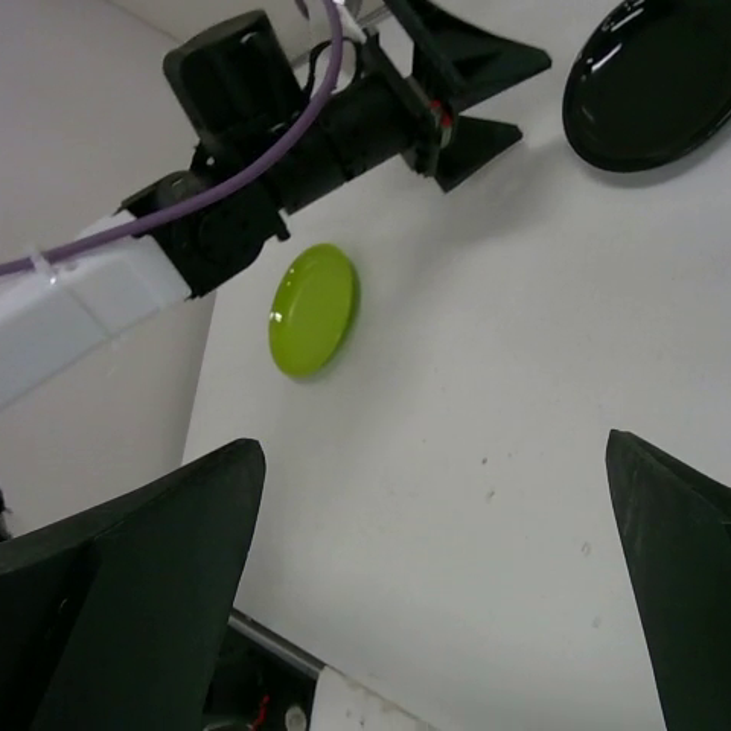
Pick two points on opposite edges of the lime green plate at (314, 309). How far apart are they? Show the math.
Real size ≈ 14.8 cm
Edges: (282, 372), (342, 252)
Size in pixels = sqrt((342 - 282)^2 + (372 - 252)^2) = 134 px
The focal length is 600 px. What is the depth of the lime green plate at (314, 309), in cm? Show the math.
Depth = focal length * real size / size in pixels = 600 * 14.8 / 134 = 66.3 cm
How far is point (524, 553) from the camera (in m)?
0.429
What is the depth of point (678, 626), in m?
0.103
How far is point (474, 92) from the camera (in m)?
0.378
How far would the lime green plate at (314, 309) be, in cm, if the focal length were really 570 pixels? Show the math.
Depth = focal length * real size / size in pixels = 570 * 14.8 / 134 = 63.0 cm
